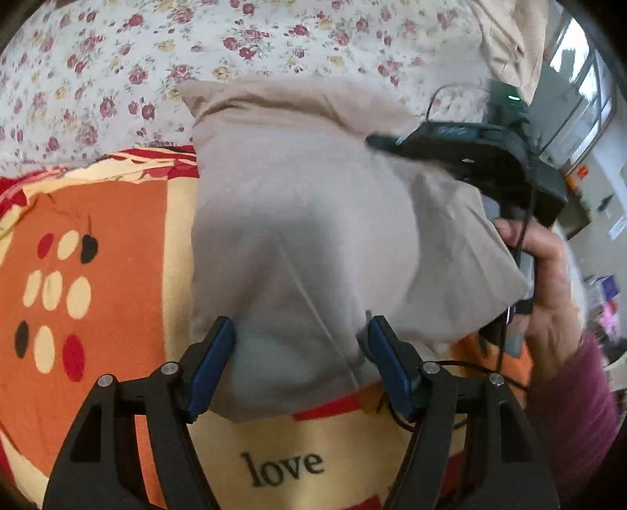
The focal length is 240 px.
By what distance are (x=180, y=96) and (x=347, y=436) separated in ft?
1.295

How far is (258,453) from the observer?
0.374 feet

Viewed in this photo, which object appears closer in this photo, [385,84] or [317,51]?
[317,51]

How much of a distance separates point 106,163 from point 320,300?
33.1 cm

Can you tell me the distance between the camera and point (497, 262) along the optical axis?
10.2 centimetres

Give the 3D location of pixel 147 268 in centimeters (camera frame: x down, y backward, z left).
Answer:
(0.9, -16.9, 12.6)

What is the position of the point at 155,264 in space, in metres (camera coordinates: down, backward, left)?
(0.006, -0.174, 0.121)

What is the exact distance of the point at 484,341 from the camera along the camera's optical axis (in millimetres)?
210

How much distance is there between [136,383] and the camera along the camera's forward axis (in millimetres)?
64

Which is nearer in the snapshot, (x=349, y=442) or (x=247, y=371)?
(x=247, y=371)

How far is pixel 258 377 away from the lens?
102 mm

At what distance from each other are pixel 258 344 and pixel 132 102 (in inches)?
13.03

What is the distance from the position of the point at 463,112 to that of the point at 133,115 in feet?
2.090

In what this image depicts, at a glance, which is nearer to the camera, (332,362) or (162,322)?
(332,362)

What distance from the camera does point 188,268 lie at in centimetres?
17.8

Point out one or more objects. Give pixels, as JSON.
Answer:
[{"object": "thin black cable", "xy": [470, 365]}, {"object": "grey-beige garment", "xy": [314, 204]}]

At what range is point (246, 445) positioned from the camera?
11.6 centimetres

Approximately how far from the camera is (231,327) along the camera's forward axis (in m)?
0.106
